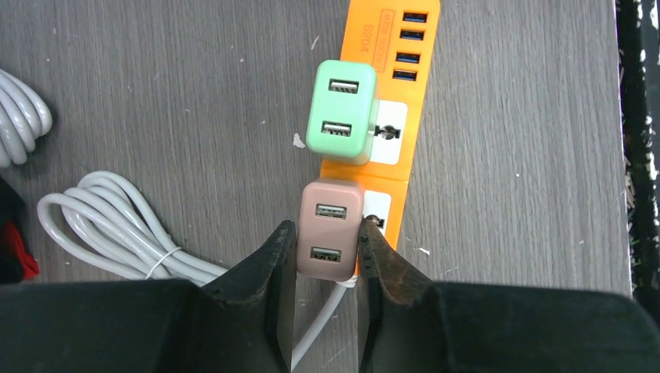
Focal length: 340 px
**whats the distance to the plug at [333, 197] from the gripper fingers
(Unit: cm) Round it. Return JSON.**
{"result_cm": 2}

